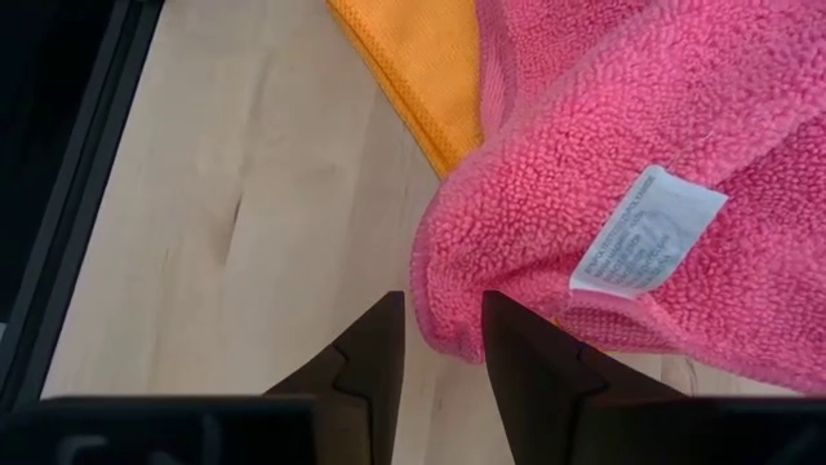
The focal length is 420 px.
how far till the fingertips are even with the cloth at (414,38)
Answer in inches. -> Approx. 4.4 inches.
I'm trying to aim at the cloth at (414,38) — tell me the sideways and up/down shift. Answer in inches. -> About 0.3 inches left and 2.9 inches up.
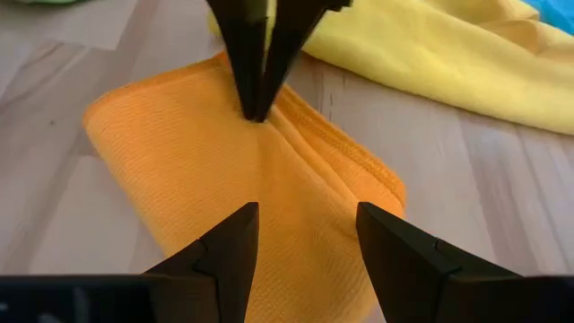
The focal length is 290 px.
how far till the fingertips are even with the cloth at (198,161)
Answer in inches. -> Approx. 1.7 inches.
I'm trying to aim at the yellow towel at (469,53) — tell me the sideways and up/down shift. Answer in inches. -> About 5.3 inches right and 2.2 inches up.
